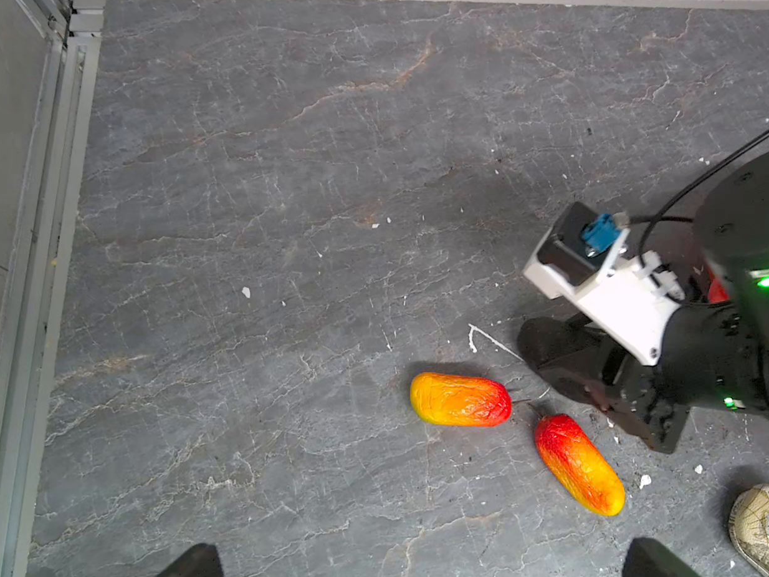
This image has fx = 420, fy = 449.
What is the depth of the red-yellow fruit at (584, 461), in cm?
33.2
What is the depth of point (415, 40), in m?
0.461
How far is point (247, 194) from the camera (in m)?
0.394
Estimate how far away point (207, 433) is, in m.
0.338
